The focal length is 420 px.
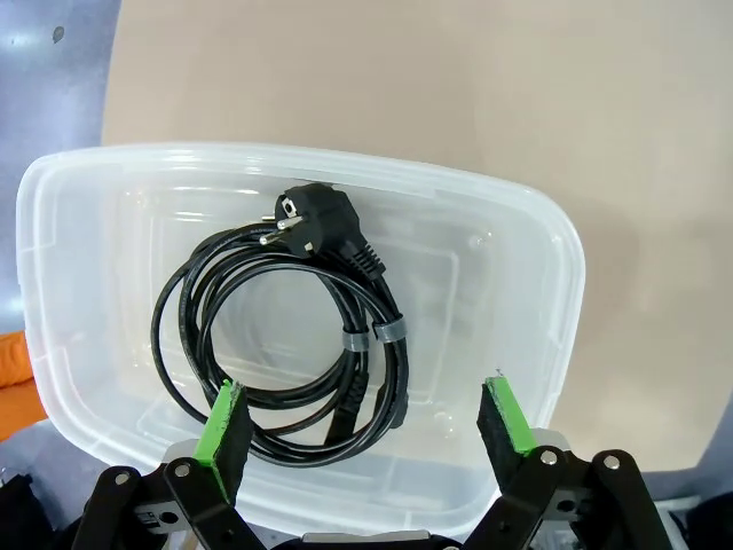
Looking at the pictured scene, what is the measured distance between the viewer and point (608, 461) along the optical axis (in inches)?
3.53

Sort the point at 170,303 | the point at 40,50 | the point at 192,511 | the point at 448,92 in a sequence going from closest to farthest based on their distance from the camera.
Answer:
the point at 192,511 < the point at 448,92 < the point at 170,303 < the point at 40,50

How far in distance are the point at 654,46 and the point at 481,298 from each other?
238 mm

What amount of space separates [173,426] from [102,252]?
0.479 ft

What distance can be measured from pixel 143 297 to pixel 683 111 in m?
0.457

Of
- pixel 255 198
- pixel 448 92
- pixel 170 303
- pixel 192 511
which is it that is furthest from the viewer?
pixel 170 303

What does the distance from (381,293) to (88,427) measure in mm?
240

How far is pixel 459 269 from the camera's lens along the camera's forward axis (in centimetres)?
28.0

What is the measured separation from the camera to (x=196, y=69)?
27.7 cm

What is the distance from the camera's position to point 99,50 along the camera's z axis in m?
1.168

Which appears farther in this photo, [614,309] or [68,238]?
[614,309]

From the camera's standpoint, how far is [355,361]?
0.886 feet

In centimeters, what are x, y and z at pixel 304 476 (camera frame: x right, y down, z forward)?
(-4.1, 12.9, 25.3)

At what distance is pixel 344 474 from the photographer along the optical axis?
25.9 centimetres

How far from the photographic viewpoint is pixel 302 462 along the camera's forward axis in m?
0.252

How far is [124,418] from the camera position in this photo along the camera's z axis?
0.899 ft

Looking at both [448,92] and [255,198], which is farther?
[255,198]

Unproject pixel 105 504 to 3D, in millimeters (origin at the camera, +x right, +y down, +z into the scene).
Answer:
(-63, 54, 77)

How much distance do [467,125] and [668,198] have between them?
0.527ft

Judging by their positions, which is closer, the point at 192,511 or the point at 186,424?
the point at 192,511

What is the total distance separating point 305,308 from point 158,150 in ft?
0.517

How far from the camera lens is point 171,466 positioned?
0.311ft

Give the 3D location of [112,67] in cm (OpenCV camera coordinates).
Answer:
(-22.6, -19.2, 28.7)
